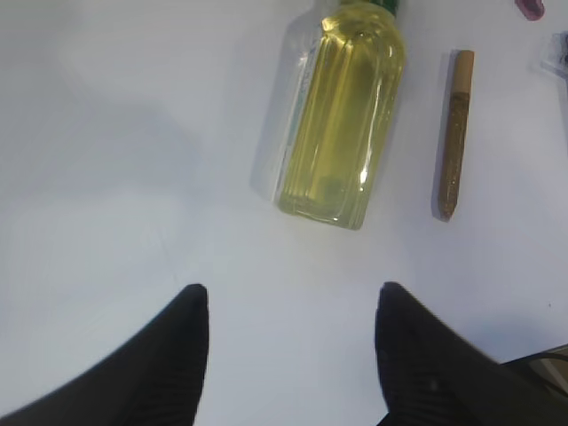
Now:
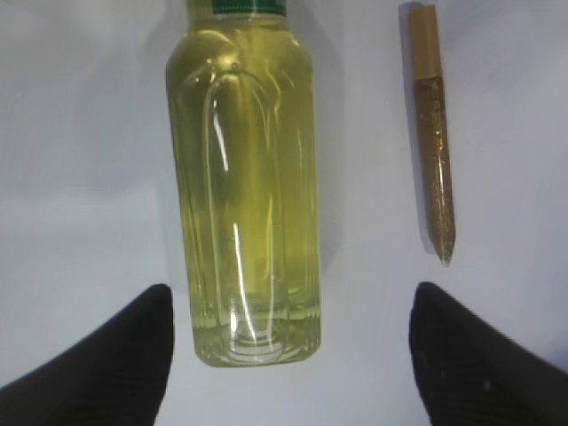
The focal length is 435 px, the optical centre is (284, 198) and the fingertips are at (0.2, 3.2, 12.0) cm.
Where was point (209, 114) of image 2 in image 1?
[341, 59]
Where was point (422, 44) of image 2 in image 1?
[462, 72]
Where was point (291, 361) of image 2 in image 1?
[340, 226]
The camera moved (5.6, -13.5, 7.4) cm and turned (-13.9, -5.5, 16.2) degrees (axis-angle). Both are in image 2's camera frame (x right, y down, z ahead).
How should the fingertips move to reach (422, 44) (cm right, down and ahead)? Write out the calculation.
Same point in image 1: (462, 72)
Lens distortion: small
Corrected for the turn = (462, 72) rotated by (13.9, 5.5, -16.2) degrees = (472, -124)
Disparity in y = -124 - 44 = -168 px
Pixels from centre = -124 - 198 = -322 px
Depth = (focal length · move down - pixels from centre · move ahead) / disparity = (435 · (-13.5) - (-322) · 7.4) / (-168) = (-5872.5 - (-2382.8)) / (-168) = -3489.7 / (-168) = 20.8 cm
Right of the camera = (x - centre x) · depth / focal length = (422 - 284) · 20.8 / 435 = 6.6 cm
Down from the camera = (y - centre y) · depth / focal length = (44 - 198) · 20.8 / 435 = -7.4 cm
From the fingertips = (right, down, depth) - fingertips = (6.6, -7.4, 20.8) - (0.2, 3.2, 12.0) = (6.4, -10.6, 8.8) cm
If I closed now, would that point be between the fingertips? no
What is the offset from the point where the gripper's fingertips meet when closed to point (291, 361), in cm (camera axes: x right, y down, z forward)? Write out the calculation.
Same point in image 1: (340, 226)
Lens distortion: small
Corrected for the turn = (340, 226) rotated by (13.9, 5.5, -16.2) degrees = (375, 97)
Disparity in y = 97 - 361 = -264 px
Pixels from centre = 97 - 198 = -101 px
Depth = (focal length · move down - pixels from centre · move ahead) / disparity = (435 · (-13.5) - (-101) · 7.4) / (-264) = (-5872.5 - (-747.4)) / (-264) = -5125.1 / (-264) = 19.4 cm
Right of the camera = (x - centre x) · depth / focal length = (291 - 284) · 19.4 / 435 = 0.3 cm
Down from the camera = (y - centre y) · depth / focal length = (361 - 198) · 19.4 / 435 = 7.3 cm
From the fingertips = (right, down, depth) - fingertips = (0.3, 7.3, 19.4) - (0.2, 3.2, 12.0) = (0.1, 4.1, 7.4) cm
If I closed now, would that point be between the fingertips? no
